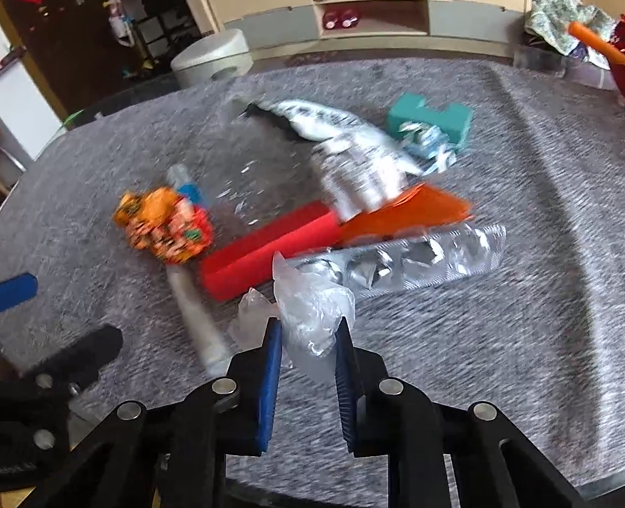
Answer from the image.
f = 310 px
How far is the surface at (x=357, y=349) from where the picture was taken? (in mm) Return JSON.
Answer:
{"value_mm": 97}
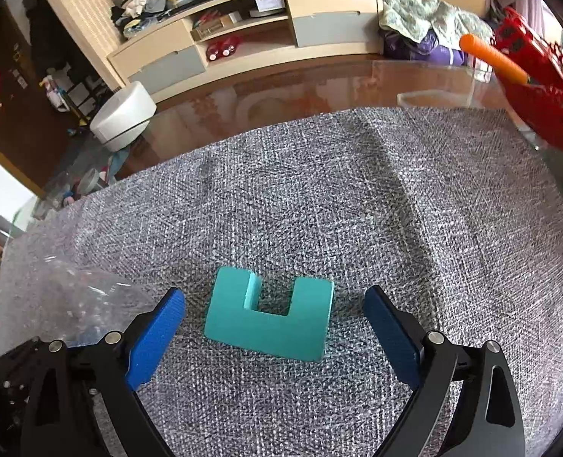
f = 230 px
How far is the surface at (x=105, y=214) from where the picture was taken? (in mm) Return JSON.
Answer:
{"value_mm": 188}
